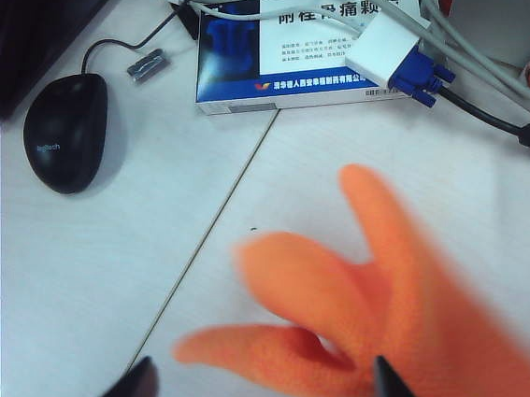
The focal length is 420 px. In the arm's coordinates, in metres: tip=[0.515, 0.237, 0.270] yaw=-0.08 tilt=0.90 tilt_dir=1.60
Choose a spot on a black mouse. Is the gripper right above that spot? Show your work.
Black mouse: pixel (65, 121)
Where the gripper would land: (331, 354)
Error right in the image ~ -0.218 m
Error up in the image ~ 0.173 m
Image right, in the arm's axes = (cos(yaw), sin(yaw)) = (cos(-0.08), sin(-0.08)) = (0.997, -0.080)
Image up, in the arm's axes = (-sin(yaw), cos(yaw)) = (0.080, 0.997)
Move = error right * image right + error up * image up = -0.218 * (0.997, -0.080) + 0.173 * (0.080, 0.997) = (-0.204, 0.190) m
New position = tip + move = (0.515, 0.237) + (-0.204, 0.190) = (0.311, 0.427) m
Distance to move = sqrt((-0.204)**2 + 0.190**2) = 0.279 m
Lined up (within 0.02 m)? 0.279 >= 0.02, so no
